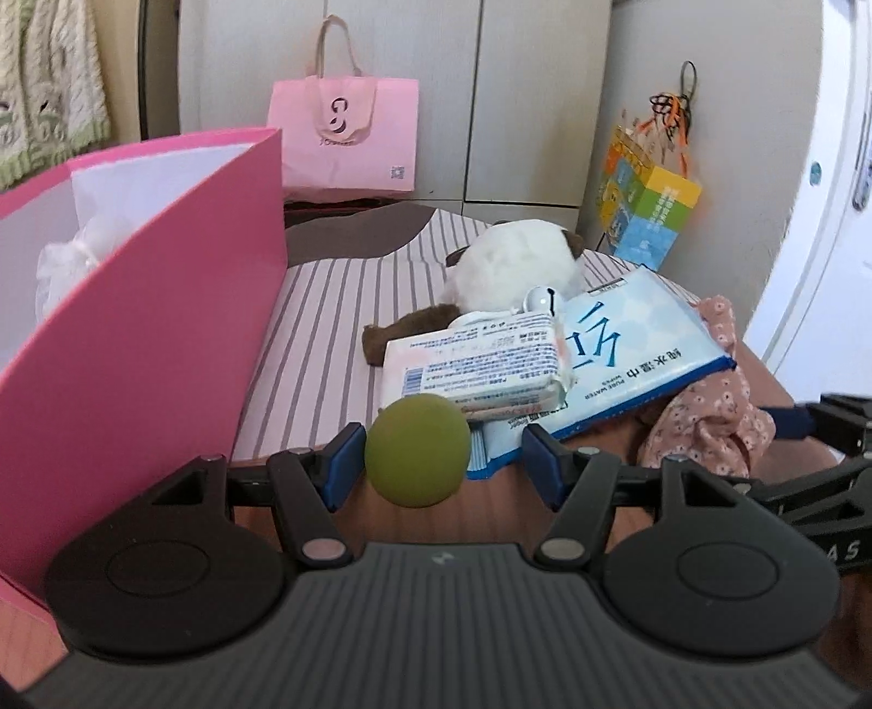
> How wide does the hand have to open to take the green ball?
roughly 3.7 cm
> Camera-wise, the colourful bag seen at 349,131 or the green ball, which is closer?
the green ball
